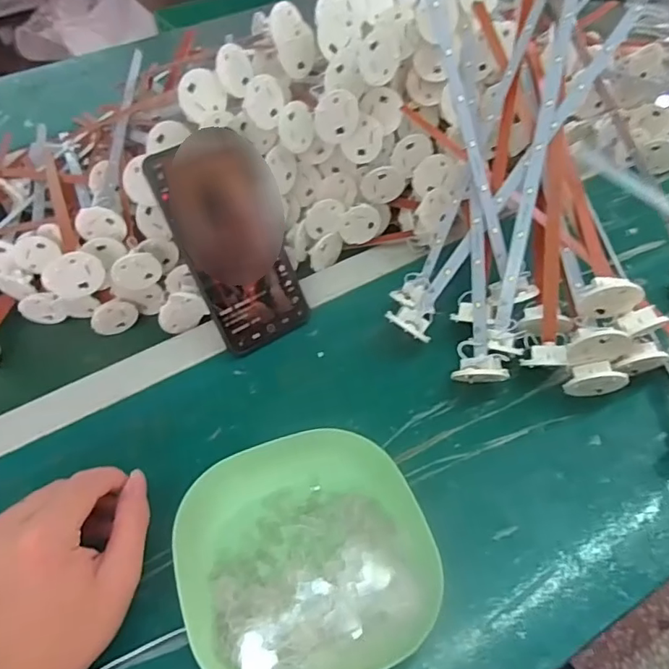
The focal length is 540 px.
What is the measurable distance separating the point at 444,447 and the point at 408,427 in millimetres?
28

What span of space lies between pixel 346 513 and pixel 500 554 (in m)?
0.094

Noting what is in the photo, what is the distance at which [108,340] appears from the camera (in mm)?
485

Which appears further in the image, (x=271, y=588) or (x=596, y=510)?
(x=596, y=510)

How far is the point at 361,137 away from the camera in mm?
462

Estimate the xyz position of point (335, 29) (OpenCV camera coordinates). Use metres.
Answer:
(0.000, -0.235, 0.418)

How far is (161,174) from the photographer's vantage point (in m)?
0.386

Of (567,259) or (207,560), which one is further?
(567,259)

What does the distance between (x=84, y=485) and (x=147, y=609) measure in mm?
84

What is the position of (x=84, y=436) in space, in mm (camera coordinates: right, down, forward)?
(-190, 78, 400)

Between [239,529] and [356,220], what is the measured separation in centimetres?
28.6

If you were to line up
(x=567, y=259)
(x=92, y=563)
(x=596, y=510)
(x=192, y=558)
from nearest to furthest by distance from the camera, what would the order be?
(x=92, y=563), (x=192, y=558), (x=596, y=510), (x=567, y=259)

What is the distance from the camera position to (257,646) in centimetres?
28.7

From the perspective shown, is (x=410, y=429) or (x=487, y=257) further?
(x=487, y=257)

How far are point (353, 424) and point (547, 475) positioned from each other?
5.24 inches

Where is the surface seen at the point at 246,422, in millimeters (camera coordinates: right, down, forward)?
(-65, 65, 396)

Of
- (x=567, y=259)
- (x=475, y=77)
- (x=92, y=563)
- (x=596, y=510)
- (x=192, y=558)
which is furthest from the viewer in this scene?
(x=475, y=77)

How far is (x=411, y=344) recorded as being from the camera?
0.431 m

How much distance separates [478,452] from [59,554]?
261 millimetres

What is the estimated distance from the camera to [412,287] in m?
0.446

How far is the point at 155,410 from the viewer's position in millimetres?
417

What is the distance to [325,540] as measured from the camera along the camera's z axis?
1.091 ft

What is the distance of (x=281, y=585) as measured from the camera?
311 millimetres
